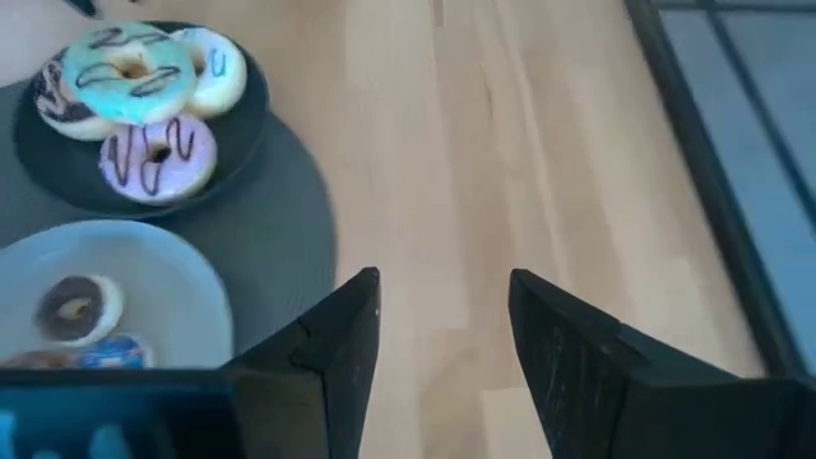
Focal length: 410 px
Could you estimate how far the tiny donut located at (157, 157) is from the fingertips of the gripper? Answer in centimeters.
roughly 30.7 centimeters
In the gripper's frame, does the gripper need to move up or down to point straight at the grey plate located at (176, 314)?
down
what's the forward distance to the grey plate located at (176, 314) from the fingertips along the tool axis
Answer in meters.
roughly 0.165 meters
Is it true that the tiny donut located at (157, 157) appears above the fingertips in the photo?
yes
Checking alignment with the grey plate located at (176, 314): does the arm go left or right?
left
